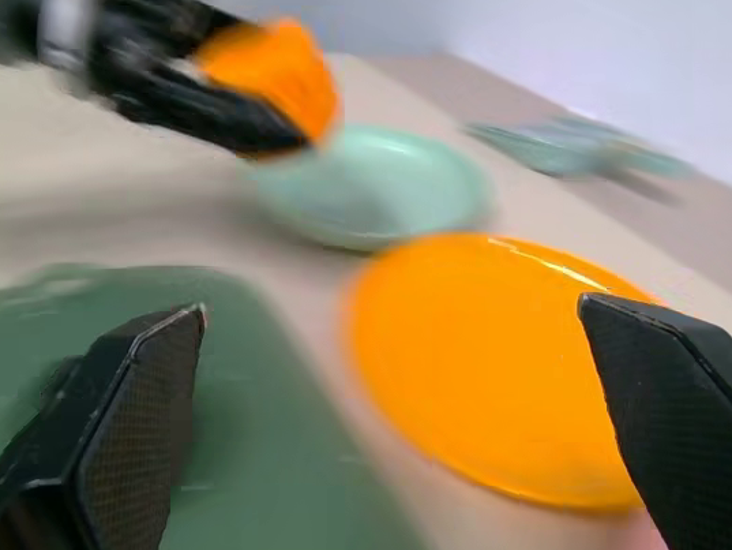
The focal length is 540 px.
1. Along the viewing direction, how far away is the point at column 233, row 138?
That's 23.5cm.
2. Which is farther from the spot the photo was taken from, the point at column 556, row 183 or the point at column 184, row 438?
the point at column 556, row 183
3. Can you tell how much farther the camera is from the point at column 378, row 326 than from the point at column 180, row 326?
Around 21.3cm deeper.
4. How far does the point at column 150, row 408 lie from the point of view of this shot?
The camera is 7.2cm from the point at column 150, row 408.
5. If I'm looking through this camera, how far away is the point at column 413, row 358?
Approximately 28.6cm.
